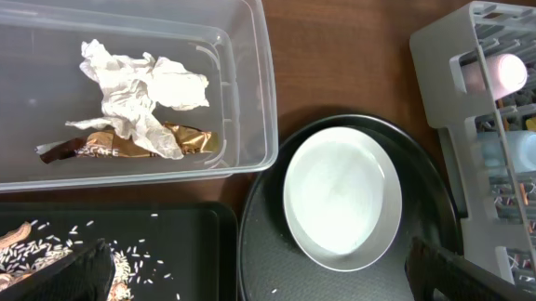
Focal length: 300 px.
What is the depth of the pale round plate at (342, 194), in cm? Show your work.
True size ≈ 18.8 cm
Edges: (342, 127), (342, 270)
Size in pixels = 270 - 127 = 143 px
Distance from the camera = focal length · true size / size in pixels = 300 · 18.8 / 143 = 39.4 cm
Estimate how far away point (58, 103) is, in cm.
31.1
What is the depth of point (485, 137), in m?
0.437
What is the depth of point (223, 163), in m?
0.361
